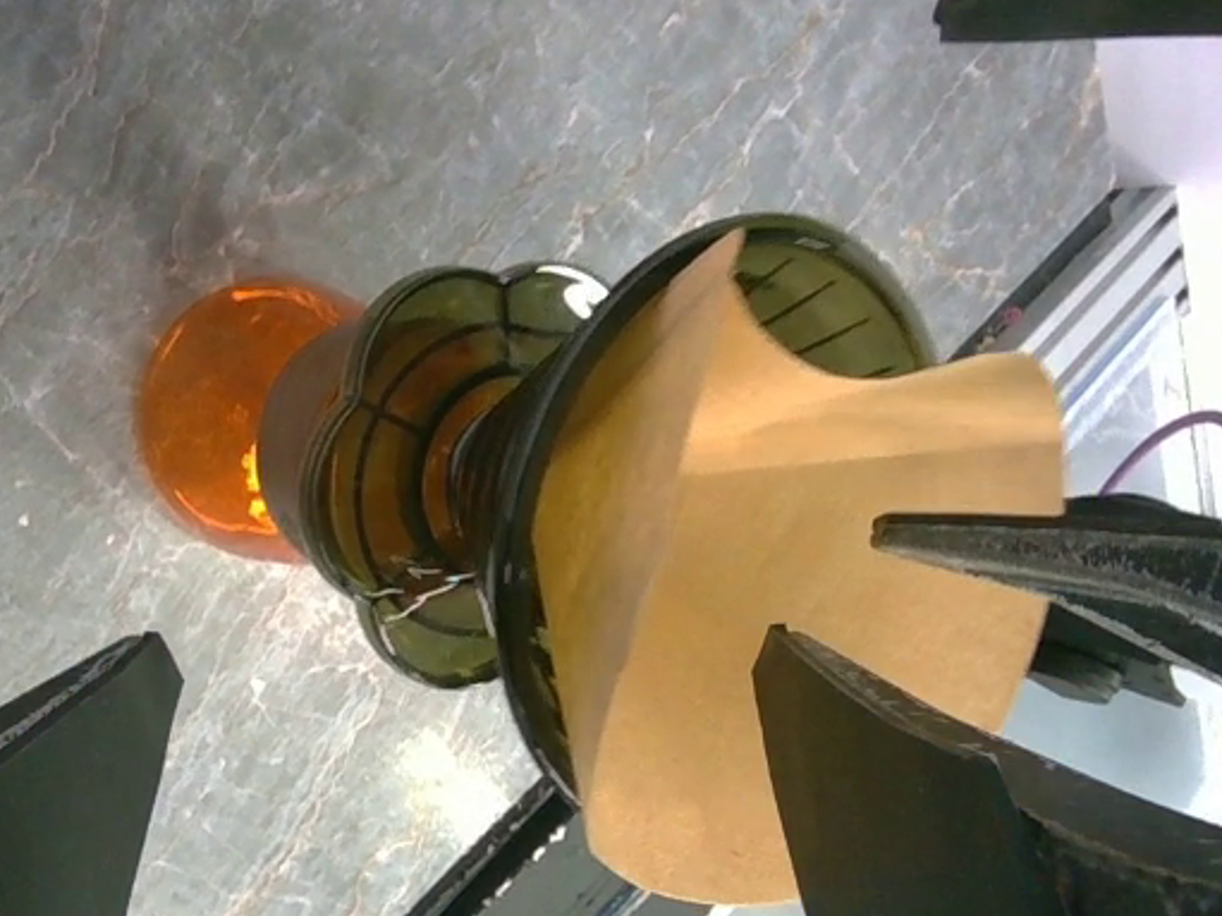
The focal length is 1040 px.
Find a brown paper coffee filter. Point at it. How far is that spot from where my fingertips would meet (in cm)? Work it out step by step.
Where the fingertips would meet: pixel (463, 658), depth ≈ 14.9 cm
Brown paper coffee filter: pixel (778, 496), depth ≈ 15.8 cm
Forward = object depth - fingertip depth = 15.8 - 14.9 = 0.9 cm
Right of the fingertips ≈ 4.8 cm
Down from the fingertips ≈ -2.4 cm
Straight-line distance = √(forward² + right² + down²) = √(0.9² + 4.8² + (-2.4)²) = 5.4 cm
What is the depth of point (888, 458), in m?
0.165
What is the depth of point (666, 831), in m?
0.145
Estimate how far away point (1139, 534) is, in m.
0.135
